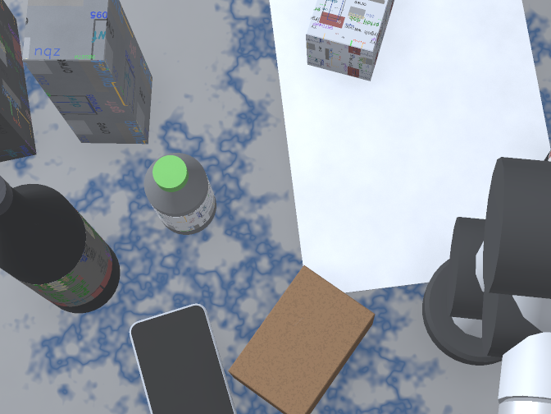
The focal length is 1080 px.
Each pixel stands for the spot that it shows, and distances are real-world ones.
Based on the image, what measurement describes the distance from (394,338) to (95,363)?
284 mm

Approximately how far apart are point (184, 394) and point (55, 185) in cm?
24.6

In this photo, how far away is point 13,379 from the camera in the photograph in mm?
1023

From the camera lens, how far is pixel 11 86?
1.026 meters

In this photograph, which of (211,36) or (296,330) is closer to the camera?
(296,330)

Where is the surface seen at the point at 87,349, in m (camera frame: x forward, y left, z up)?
(1.027, 0.179, -0.135)

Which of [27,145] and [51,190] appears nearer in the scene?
[51,190]

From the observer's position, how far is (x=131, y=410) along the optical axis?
1.010 metres

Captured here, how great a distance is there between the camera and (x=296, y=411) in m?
0.938

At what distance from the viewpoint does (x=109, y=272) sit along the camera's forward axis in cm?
99.7

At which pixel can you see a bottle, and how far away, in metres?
[180,193], 0.957 metres

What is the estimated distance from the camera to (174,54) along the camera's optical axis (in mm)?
1099

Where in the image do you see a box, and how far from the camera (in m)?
[302,344], 0.953 m

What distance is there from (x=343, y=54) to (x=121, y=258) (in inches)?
11.41

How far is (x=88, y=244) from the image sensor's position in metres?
0.910

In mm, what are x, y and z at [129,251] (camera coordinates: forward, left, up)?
(1049, 142, -43)

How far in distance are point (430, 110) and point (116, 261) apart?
34.1 cm

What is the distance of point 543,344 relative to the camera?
2.254 feet
